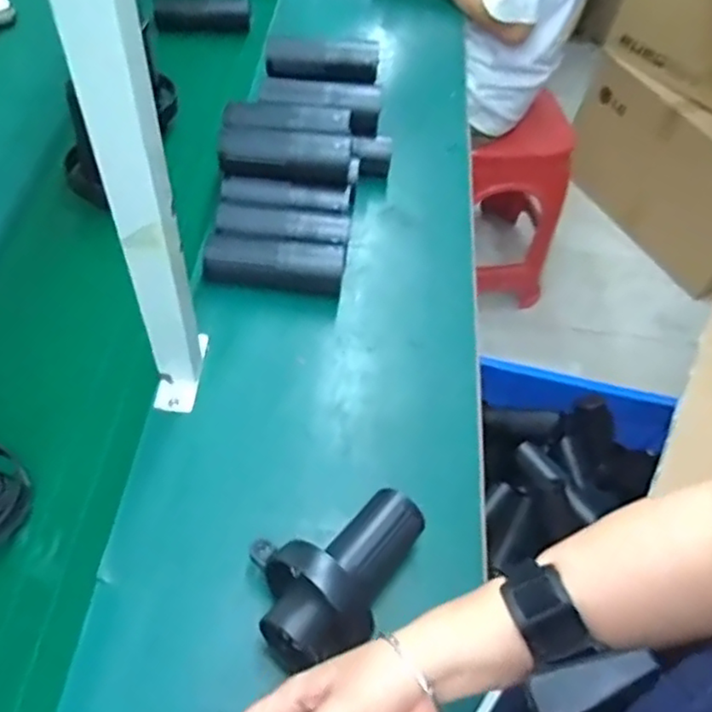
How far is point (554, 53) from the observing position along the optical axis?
1.27 metres

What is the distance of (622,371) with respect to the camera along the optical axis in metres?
1.82

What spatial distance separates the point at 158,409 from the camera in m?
0.67

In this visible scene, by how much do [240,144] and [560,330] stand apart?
1197mm

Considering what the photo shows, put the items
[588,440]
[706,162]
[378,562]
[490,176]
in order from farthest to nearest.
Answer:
[706,162], [490,176], [588,440], [378,562]

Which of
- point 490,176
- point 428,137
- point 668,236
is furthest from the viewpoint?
point 668,236

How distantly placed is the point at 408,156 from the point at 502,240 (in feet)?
3.69

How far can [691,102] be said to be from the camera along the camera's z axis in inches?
67.35

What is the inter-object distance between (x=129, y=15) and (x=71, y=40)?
38mm

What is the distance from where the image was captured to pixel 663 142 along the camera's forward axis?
5.926ft

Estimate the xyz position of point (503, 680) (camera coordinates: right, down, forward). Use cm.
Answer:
(8.6, 19.0, 38.5)

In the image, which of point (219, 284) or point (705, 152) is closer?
point (219, 284)

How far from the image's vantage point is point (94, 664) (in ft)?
1.78

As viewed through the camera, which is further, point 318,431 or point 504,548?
point 504,548

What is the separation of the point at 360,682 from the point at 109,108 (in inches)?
15.33

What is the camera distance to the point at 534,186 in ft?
4.88

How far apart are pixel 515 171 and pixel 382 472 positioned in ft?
3.23

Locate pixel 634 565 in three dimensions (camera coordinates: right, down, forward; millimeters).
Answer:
(157, 118, 374)

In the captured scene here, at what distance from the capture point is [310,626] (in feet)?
1.61

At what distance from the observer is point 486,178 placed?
4.696ft

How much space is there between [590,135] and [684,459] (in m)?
1.45

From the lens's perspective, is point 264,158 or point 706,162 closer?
point 264,158

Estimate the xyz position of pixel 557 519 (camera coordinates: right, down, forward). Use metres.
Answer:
(0.305, 0.249, 0.999)
